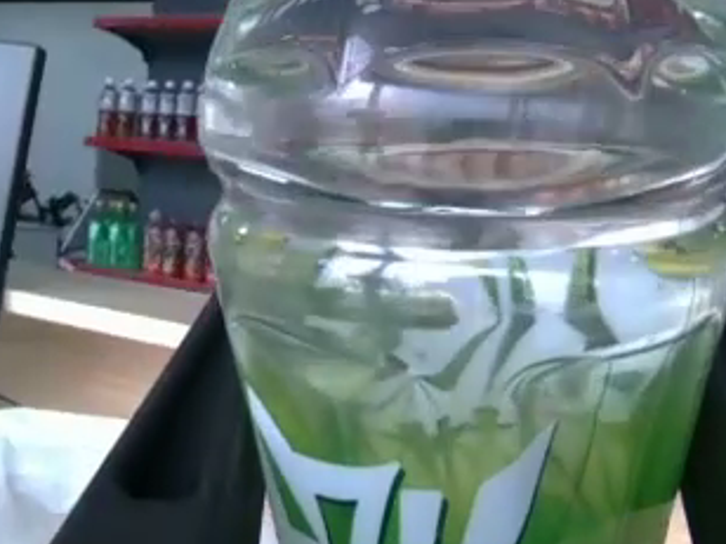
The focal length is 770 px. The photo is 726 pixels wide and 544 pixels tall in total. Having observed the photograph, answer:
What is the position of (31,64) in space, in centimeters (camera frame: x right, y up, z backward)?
(-26.9, 17.0, -65.5)

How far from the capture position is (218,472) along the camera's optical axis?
0.09 m

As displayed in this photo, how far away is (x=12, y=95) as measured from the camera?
2.181ft

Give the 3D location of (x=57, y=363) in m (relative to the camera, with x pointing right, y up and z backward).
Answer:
(-0.302, -0.092, -0.786)

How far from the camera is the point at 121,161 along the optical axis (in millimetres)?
2161

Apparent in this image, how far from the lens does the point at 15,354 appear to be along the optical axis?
2.620 feet

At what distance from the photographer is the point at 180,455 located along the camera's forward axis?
0.09 meters

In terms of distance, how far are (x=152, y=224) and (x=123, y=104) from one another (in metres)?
0.31

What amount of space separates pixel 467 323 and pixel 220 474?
0.03m

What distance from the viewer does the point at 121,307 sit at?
627 millimetres

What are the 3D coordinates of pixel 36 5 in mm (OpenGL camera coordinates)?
(-1486, 1219, -3668)

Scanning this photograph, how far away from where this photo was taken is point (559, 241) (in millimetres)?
78

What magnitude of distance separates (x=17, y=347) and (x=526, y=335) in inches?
31.75

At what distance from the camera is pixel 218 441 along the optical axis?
9.0 cm

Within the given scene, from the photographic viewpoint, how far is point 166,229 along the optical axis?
2022 millimetres
